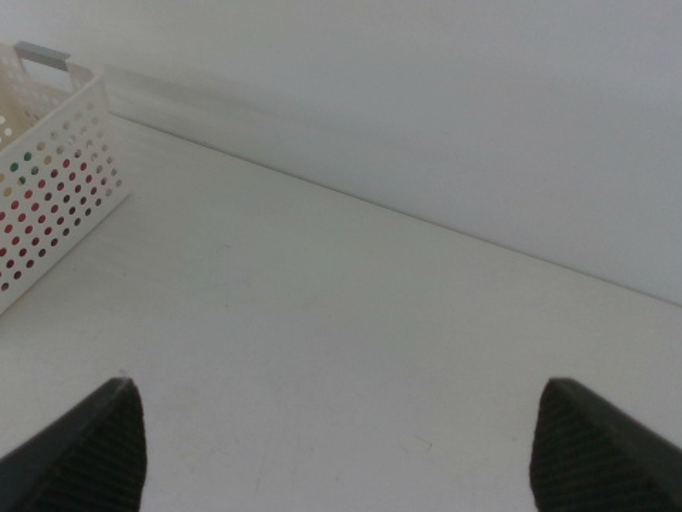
Question: Could you work out the distance between the dustbin located at column 12, row 214 and point column 326, row 71?
(a) 30.0 centimetres (b) 57.8 centimetres
Answer: a

Question: What is the distance between the camera and the dustbin located at column 12, row 214?
(a) 53.7 centimetres (b) 25.2 centimetres
Answer: a

Question: As seen in the photo, which lies farther from the camera: point column 296, row 59 or point column 280, row 437?
(a) point column 280, row 437 (b) point column 296, row 59
Answer: b

